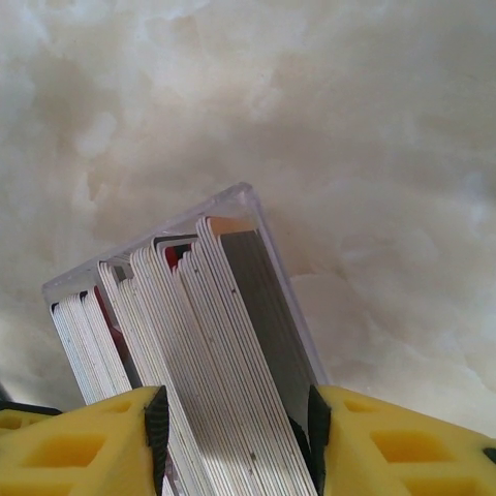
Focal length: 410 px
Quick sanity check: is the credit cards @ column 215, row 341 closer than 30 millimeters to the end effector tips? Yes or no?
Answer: Yes
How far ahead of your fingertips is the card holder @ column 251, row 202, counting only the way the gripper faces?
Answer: Around 8.7 centimeters forward.
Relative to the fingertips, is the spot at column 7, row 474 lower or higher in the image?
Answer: In the image, the spot at column 7, row 474 appears lower than the fingertips.
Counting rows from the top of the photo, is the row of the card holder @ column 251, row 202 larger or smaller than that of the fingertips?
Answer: The row number is smaller for the card holder @ column 251, row 202.
